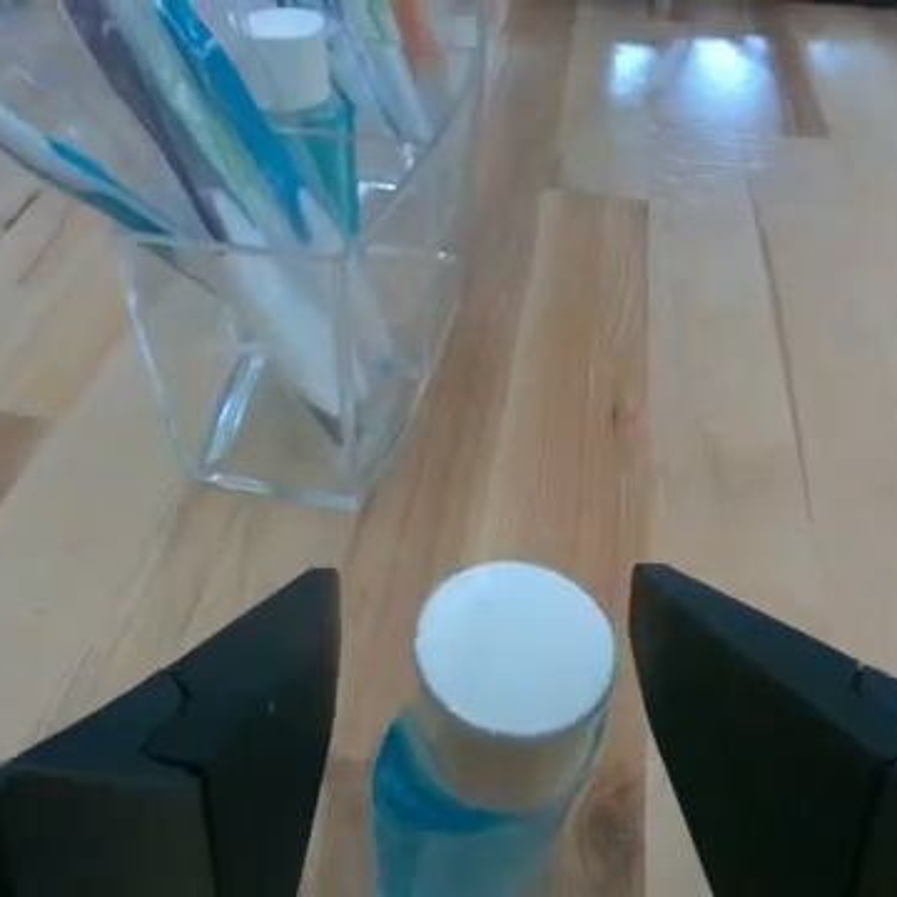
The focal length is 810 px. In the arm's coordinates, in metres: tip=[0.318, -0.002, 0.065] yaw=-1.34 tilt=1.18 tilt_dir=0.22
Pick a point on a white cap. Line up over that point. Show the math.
White cap: pixel (509, 671)
Going straight down, the gripper lands at: (468, 833)
Offset right in the image: about -0.001 m
Offset up in the image: about -0.018 m, ignoring height (the point only appears above the landing spot because of the viewpoint)
Image right, in the arm's axes = (cos(yaw), sin(yaw)) = (cos(-1.34), sin(-1.34)) = (0.229, -0.973)
Image up, in the arm's axes = (-sin(yaw), cos(yaw)) = (0.973, 0.229)
Move = offset right * image right + offset up * image up = -0.001 * (0.229, -0.973) + (-0.018) * (0.973, 0.229) = (-0.018, -0.003) m
Goal = tip + move = (0.318, -0.002) + (-0.018, -0.003) = (0.300, -0.005) m
Length of the move = sqrt((-0.018)^2 + (-0.003)^2) = 0.018 m
Lined up before moving (within 0.02 m)? 0.018 < 0.02, so yes
